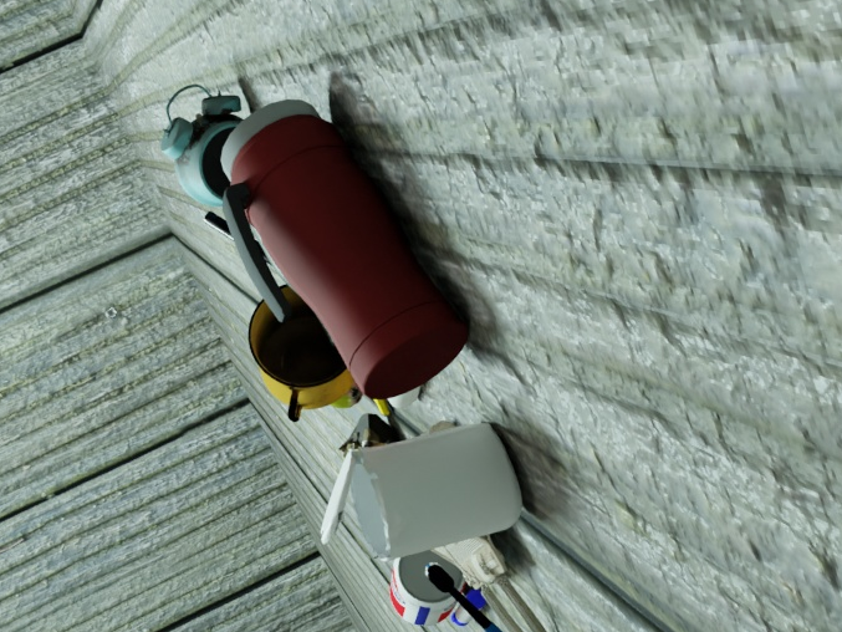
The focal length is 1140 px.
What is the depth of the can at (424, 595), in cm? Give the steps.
Edge pixels: (389, 584), (463, 583)
Physical size parallel to the image plane ≈ 7.3 cm
Size in pixels = √((463 − 389)² + (584 − 583)²) = 74 px
Distance from the camera = focal length × physical size ÷ size in pixels = 1140 × 7.3 ÷ 74 = 112.5 cm
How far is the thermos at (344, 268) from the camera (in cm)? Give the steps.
Edge pixels: (242, 120), (416, 387)
Physical size parallel to the image plane ≈ 20.6 cm
Size in pixels = √((416 − 242)² + (387 − 120)²) = 319 px
Distance from the camera = focal length × physical size ÷ size in pixels = 1140 × 20.6 ÷ 319 = 73.6 cm
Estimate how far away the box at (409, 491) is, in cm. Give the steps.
Edge pixels: (320, 529), (520, 488)
Physical size parallel to the image plane ≈ 13.5 cm
Size in pixels = √((520 − 320)² + (529 − 488)²) = 204 px
Distance from the camera = focal length × physical size ÷ size in pixels = 1140 × 13.5 ÷ 204 = 75.4 cm
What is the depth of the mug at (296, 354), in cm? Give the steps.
Edge pixels: (281, 287), (353, 404)
Physical size parallel to the image plane ≈ 12.8 cm
Size in pixels = √((353 − 281)² + (404 − 287)²) = 137 px
Distance from the camera = focal length × physical size ÷ size in pixels = 1140 × 12.8 ÷ 137 = 106.5 cm
